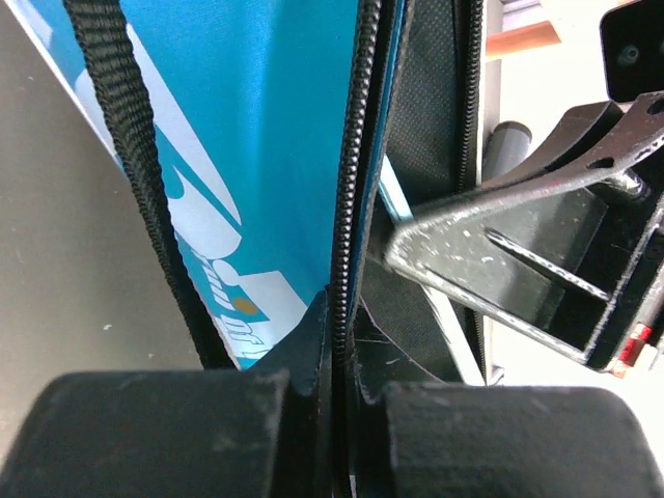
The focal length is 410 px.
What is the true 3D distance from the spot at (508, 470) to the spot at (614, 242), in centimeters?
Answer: 13.9
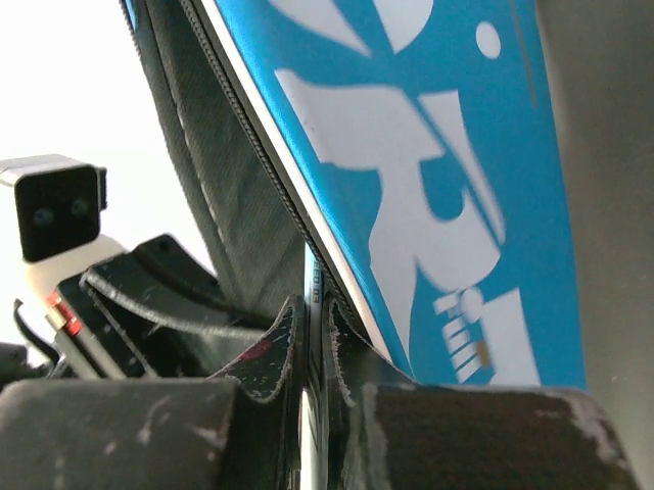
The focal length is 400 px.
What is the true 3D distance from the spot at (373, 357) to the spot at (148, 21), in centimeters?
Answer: 13.0
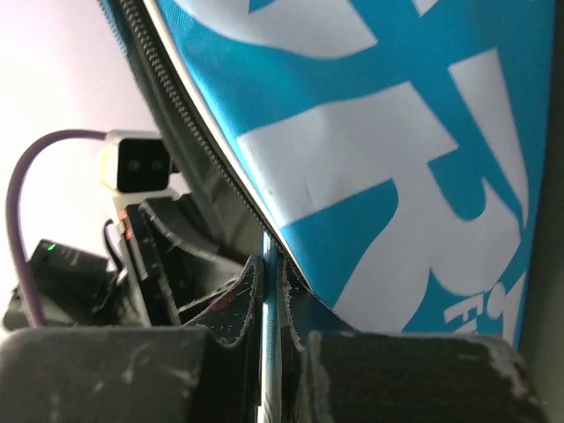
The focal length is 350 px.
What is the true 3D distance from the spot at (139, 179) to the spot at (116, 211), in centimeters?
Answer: 2.9
